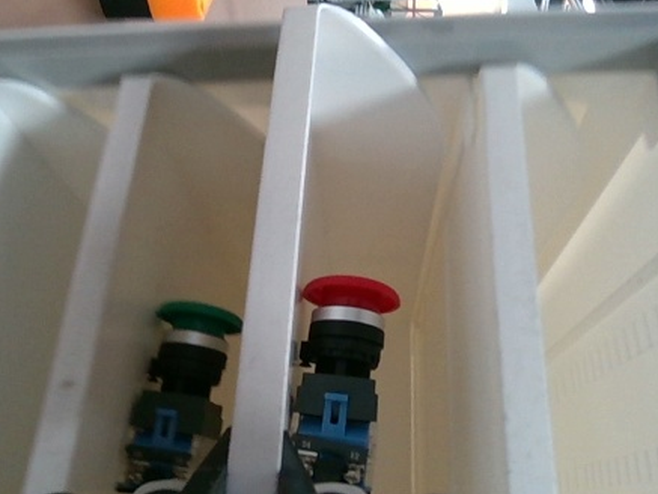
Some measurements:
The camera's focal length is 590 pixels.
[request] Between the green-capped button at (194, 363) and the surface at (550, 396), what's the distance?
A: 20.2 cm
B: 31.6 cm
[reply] A
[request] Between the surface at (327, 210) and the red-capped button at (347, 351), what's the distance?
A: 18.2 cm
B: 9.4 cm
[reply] B
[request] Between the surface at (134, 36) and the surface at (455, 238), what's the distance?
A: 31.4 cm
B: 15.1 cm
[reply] B
